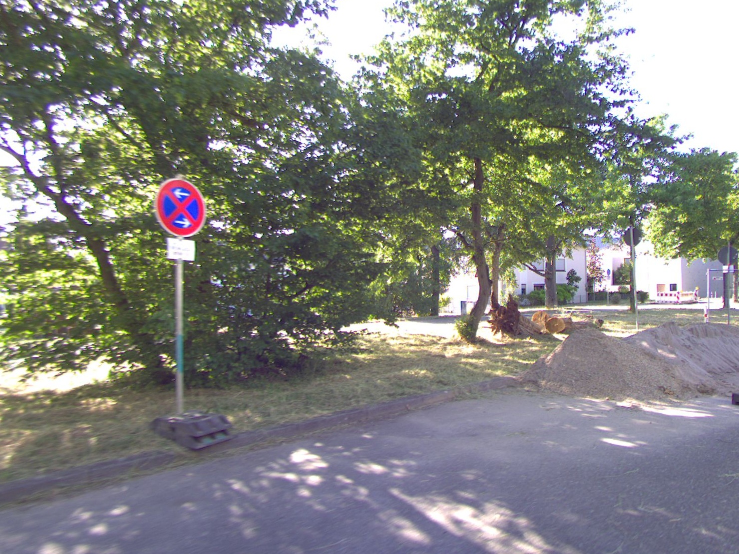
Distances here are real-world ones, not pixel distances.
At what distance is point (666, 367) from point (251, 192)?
6.77 meters

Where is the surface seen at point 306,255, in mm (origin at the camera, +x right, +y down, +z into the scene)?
(-1009, -330, 8127)

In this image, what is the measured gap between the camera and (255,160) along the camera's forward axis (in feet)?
26.0

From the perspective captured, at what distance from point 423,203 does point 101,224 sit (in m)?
5.22

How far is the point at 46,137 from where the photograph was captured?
285 inches

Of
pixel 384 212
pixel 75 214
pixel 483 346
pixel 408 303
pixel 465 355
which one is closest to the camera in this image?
pixel 75 214

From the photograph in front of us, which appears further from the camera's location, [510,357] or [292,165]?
[510,357]

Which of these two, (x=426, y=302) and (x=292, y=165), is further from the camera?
(x=426, y=302)

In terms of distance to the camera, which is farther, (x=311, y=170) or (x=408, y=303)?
(x=408, y=303)

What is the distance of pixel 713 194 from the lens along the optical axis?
28118 mm

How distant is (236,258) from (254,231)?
26.0 inches

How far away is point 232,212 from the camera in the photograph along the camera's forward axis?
7.48 metres

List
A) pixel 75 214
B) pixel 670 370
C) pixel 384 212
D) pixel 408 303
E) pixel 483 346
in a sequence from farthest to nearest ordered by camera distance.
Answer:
pixel 408 303 → pixel 483 346 → pixel 384 212 → pixel 75 214 → pixel 670 370

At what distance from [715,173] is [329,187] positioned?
28241 mm

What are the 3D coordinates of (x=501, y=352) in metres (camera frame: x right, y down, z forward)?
(2.89, 1.60, 10.70)

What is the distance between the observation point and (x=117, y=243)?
26.6 feet

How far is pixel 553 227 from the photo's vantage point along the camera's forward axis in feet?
45.3

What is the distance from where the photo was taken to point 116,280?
8.59 meters

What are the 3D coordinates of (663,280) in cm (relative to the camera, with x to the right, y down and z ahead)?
(4226, 53, 6929)

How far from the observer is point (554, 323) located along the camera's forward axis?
1424 cm

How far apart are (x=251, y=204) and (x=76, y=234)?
2.61 m

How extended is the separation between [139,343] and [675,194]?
83.8 feet

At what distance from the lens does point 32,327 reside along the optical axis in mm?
7344
